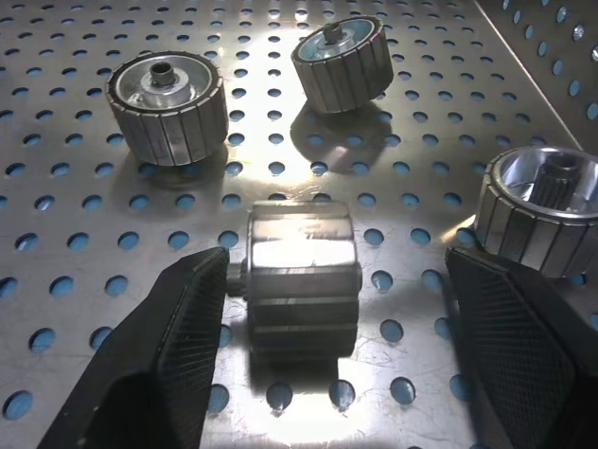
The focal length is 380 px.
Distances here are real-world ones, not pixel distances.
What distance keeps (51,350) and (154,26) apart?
180mm

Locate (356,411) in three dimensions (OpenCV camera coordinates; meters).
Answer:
(0.014, 0.046, 0.091)

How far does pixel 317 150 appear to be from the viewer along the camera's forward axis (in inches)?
5.95

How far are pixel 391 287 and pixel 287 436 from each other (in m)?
0.050

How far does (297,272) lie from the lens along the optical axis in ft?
0.269

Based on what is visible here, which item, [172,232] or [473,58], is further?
[473,58]

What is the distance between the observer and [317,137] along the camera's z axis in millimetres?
156

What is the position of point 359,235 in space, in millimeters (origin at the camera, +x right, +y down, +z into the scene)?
(20, 4, 124)

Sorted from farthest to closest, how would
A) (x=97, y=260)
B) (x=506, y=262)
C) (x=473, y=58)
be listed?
(x=473, y=58), (x=97, y=260), (x=506, y=262)

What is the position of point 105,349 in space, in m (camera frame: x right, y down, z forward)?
(-0.033, 0.021, 0.063)

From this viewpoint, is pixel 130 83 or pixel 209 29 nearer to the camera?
pixel 130 83

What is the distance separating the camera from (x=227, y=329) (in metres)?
0.102

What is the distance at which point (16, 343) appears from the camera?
9.7 centimetres

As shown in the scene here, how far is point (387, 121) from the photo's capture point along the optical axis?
163mm

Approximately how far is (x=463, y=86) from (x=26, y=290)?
0.635 feet

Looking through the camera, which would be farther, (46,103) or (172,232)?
(46,103)

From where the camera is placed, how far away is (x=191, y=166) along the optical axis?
0.143 m

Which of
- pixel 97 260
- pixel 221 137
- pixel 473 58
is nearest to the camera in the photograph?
pixel 97 260

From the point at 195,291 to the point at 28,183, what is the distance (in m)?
0.093

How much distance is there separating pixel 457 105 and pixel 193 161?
0.396 feet

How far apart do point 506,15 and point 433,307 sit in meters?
0.191

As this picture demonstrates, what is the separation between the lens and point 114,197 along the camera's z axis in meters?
0.129

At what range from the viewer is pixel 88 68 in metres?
0.177
